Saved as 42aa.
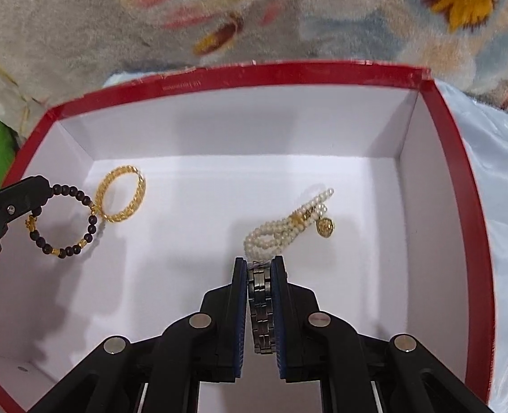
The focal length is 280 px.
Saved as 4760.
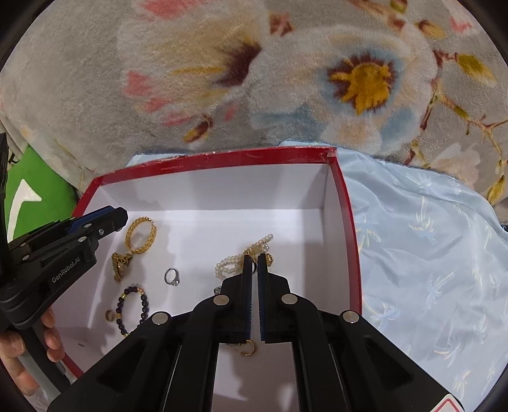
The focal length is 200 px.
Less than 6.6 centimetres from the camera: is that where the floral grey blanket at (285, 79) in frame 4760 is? no
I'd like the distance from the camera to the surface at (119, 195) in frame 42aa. That's 24.3 centimetres.
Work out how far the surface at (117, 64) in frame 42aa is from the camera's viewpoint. Estimated at 23.3 centimetres.
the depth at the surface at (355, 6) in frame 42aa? 15.3 centimetres, roughly.
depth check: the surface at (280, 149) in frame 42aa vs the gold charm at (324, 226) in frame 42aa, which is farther The surface at (280, 149) in frame 42aa is the farther one.
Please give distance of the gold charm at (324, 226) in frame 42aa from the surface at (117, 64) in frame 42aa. About 25.1 centimetres.
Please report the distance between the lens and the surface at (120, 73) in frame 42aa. Close to 24.1 centimetres.
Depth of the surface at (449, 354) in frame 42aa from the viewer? 8.8 centimetres.
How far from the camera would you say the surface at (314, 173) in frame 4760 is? It's 17.5 centimetres away.
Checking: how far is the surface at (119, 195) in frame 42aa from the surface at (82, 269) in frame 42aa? It comes to 7.9 centimetres.
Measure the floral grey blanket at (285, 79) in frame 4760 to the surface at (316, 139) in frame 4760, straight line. Somewhere around 8.3 centimetres.
